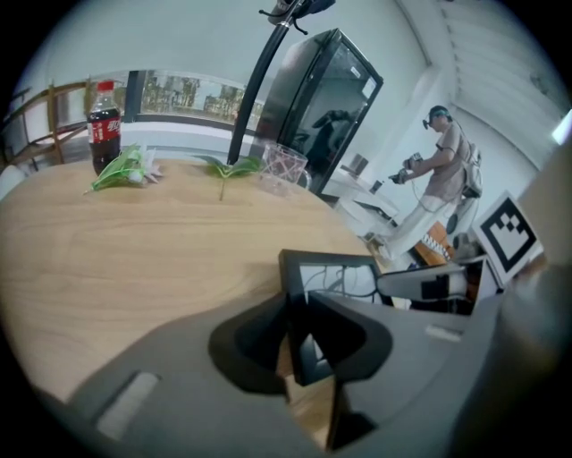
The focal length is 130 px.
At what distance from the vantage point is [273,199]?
0.251m

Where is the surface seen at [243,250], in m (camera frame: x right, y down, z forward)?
(-0.055, 0.029, 0.147)

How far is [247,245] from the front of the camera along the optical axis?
6.08 inches

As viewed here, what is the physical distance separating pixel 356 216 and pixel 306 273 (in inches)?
43.45

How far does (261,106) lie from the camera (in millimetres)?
780

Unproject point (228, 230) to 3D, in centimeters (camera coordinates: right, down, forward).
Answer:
(-7.8, 0.6, 15.8)

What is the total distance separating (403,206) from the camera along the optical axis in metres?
2.020

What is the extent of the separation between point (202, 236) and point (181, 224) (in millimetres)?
32

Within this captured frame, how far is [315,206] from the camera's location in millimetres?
307

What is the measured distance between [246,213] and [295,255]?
110 mm

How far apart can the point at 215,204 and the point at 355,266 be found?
7.93 inches

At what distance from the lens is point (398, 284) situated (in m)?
0.117

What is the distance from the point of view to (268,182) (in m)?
0.255

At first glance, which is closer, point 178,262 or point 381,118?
point 178,262

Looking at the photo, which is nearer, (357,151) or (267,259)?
(267,259)

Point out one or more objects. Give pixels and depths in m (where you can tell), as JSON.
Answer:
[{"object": "person", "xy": [445, 170]}, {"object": "clear glass container", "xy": [284, 166]}, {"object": "cola bottle", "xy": [105, 124]}, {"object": "green leaf sprig", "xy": [232, 169], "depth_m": 0.230}]

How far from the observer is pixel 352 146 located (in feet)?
4.263

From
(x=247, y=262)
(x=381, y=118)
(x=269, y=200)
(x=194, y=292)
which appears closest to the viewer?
(x=194, y=292)
